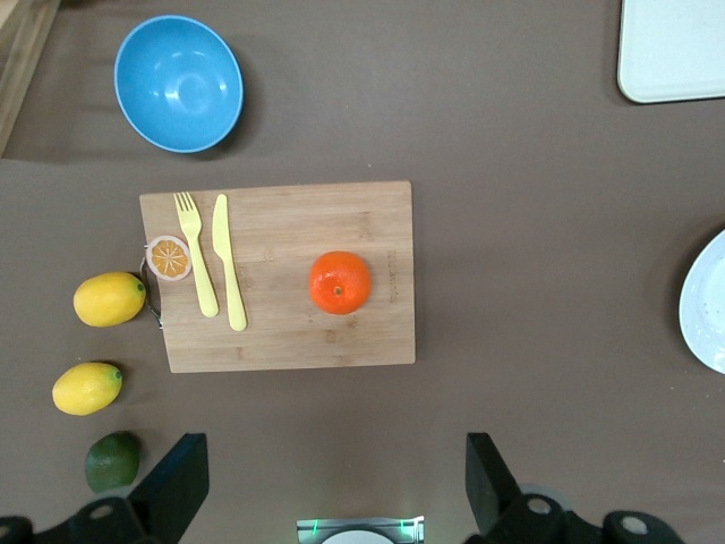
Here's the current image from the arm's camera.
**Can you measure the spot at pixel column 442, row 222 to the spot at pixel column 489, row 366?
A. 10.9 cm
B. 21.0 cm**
B. 21.0 cm

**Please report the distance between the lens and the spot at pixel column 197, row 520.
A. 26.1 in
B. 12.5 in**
A. 26.1 in

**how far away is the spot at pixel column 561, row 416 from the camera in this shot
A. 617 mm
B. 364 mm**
A. 617 mm

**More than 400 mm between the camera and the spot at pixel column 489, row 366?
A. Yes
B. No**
A. Yes

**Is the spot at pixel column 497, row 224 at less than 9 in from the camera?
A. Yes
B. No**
B. No

